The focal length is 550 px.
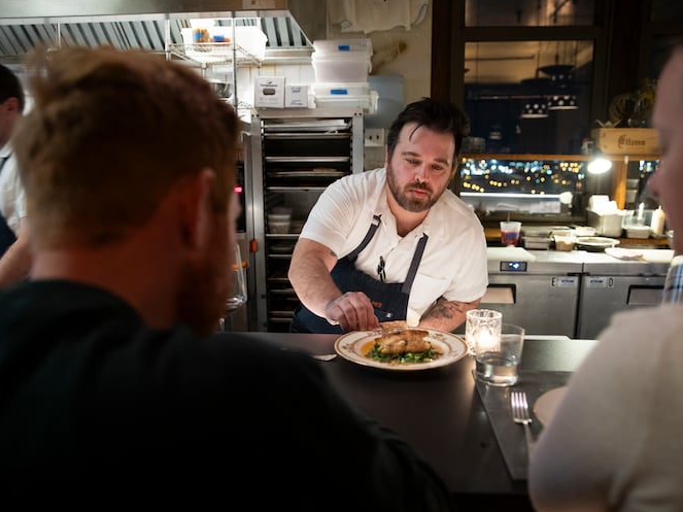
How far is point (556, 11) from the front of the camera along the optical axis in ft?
14.6

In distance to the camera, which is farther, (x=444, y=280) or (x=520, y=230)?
(x=520, y=230)

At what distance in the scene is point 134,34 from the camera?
12.7ft

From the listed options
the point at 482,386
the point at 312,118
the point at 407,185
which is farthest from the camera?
the point at 312,118

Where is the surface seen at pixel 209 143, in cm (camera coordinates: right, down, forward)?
(-18, -15, 76)

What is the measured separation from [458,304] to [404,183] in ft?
1.92

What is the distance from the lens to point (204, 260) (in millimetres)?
780

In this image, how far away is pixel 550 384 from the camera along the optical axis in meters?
1.43

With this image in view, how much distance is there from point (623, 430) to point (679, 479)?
0.09 metres

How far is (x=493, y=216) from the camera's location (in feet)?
15.5

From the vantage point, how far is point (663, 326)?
0.68 meters

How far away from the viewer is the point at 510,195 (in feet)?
15.5

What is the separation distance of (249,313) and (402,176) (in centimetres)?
208

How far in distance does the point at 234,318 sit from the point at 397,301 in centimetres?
186

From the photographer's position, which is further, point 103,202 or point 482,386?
point 482,386

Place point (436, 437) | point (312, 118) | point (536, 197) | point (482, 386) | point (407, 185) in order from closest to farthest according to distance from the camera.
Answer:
point (436, 437) < point (482, 386) < point (407, 185) < point (312, 118) < point (536, 197)

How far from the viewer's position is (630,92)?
439 cm

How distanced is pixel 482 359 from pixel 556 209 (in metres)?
3.56

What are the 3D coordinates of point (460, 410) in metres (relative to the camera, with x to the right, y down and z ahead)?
(0.28, 0.37, 1.31)

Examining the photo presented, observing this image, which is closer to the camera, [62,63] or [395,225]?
[62,63]

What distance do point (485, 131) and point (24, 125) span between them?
434cm

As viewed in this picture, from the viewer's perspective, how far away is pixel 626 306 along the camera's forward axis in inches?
147

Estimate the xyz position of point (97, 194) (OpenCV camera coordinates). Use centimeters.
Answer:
(-29, -7, 66)
